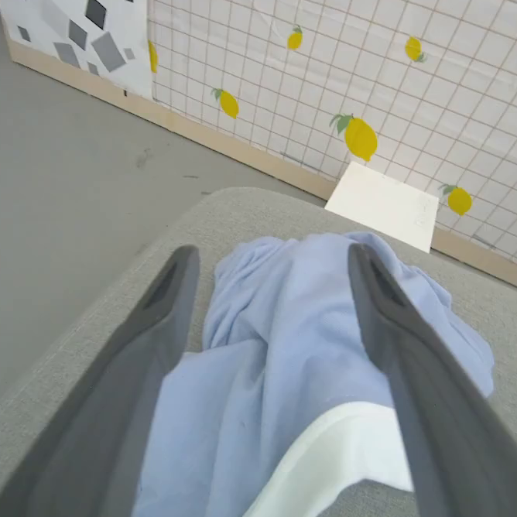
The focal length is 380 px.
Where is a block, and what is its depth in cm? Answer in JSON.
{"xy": [385, 204], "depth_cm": 81.3}
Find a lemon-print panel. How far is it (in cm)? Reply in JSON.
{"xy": [462, 80], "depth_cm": 70.4}
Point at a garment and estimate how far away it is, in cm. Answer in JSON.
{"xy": [276, 337], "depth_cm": 20.7}
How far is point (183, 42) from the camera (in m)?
0.90
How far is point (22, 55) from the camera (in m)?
1.18
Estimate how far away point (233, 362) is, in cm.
21.2
